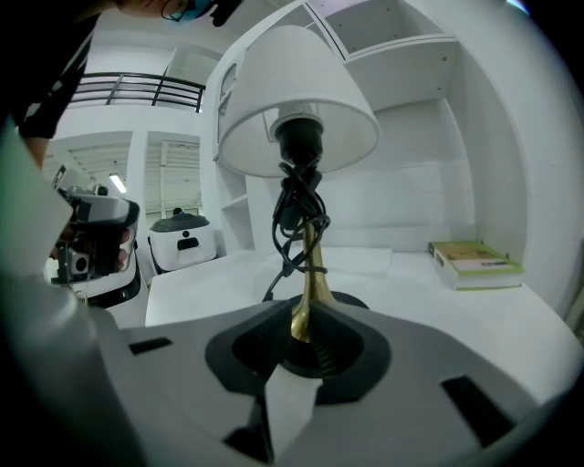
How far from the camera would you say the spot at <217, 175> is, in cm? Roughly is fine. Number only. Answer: 62
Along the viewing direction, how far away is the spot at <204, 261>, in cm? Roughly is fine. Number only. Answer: 100
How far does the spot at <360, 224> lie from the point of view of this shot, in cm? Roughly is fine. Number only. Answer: 47
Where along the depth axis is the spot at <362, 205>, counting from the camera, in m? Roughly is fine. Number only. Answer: 0.46
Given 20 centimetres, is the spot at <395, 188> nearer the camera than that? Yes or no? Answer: no
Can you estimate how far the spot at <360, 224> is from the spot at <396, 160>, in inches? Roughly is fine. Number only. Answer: 10
